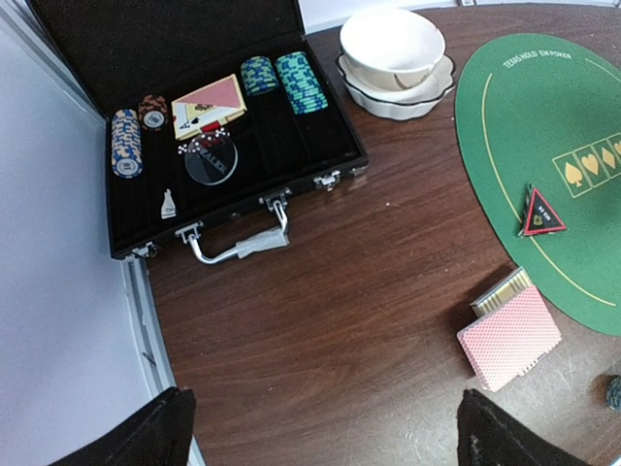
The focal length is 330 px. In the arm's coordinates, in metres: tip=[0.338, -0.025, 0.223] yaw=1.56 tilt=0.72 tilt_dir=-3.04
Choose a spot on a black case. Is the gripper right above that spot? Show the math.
Black case: pixel (128, 49)
Going straight down, the gripper lands at: (343, 363)
Gap right in the image ~ -0.250 m
Gap up in the image ~ 0.337 m
Image right, in the arm's axes = (cos(yaw), sin(yaw)) = (cos(1.56), sin(1.56)) = (0.011, 1.000)
Image up, in the arm's axes = (-sin(yaw), cos(yaw)) = (-1.000, 0.011)
Move = gap right * image right + gap up * image up = -0.250 * (0.011, 1.000) + 0.337 * (-1.000, 0.011) = (-0.340, -0.246) m
Target = tip + move = (0.338, -0.025) + (-0.340, -0.246) = (-0.002, -0.271) m
Distance to move = sqrt((-0.340)**2 + (-0.246)**2) = 0.420 m
Lined up (within 0.02 m)? 0.420 >= 0.02, so no
